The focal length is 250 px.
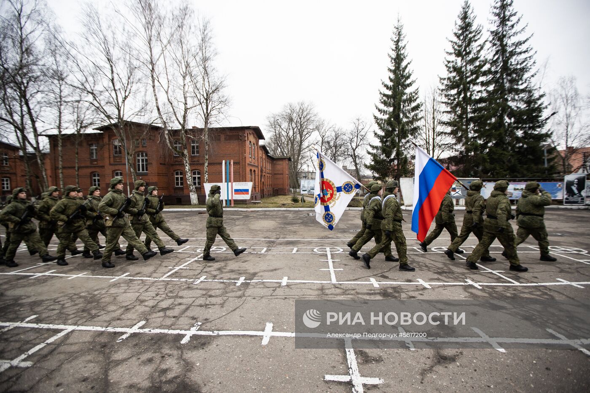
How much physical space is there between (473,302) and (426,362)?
6.83 feet

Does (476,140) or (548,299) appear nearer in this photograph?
(548,299)

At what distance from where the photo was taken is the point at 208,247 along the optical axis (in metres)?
6.83

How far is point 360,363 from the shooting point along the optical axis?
275 centimetres

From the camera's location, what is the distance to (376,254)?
6605 millimetres

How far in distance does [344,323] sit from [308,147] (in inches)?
2049

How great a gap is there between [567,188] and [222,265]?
26754mm

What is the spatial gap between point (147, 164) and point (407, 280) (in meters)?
31.5

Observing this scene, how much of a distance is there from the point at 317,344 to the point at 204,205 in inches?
948

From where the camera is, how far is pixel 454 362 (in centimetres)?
276

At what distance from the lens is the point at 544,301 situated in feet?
13.8

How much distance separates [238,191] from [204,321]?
21438 mm

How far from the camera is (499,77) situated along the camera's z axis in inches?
951

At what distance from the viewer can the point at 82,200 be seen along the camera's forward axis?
25.7ft

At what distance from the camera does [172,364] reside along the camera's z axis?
2.77 metres

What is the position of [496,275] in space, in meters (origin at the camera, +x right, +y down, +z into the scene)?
(4.43, 1.73, 5.45)

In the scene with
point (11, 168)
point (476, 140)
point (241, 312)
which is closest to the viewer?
point (241, 312)

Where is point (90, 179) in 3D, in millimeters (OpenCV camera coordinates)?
(-25730, -2124, 31266)

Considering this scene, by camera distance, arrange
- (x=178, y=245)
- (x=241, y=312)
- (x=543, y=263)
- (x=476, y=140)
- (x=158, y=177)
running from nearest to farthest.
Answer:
(x=241, y=312) < (x=543, y=263) < (x=178, y=245) < (x=476, y=140) < (x=158, y=177)

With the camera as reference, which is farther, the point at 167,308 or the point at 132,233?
the point at 132,233

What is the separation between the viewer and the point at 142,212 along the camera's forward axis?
6945 millimetres

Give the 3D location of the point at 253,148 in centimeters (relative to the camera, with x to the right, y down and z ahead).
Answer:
(-573, -663, 3425)
